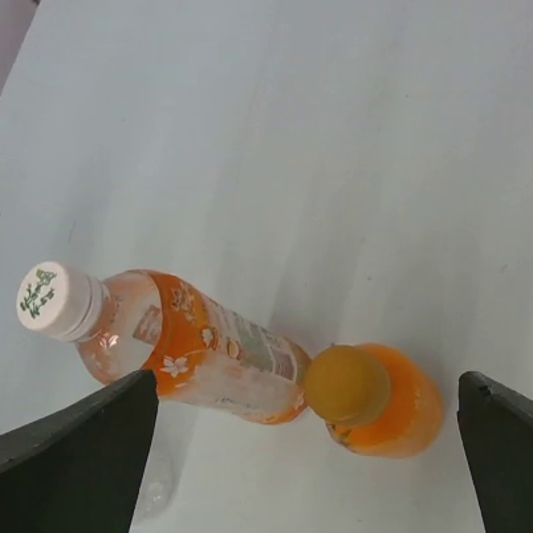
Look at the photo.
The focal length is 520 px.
Swinging the camera left or right: which one points it more away from the bottle @ (381, 407)?
=> Left.
Claim one: the bottle @ (381, 407) sits left of the white cap @ (60, 298). Claim two: the bottle @ (381, 407) sits right of the white cap @ (60, 298). Which claim is true, the second claim or the first claim?
=> The second claim.
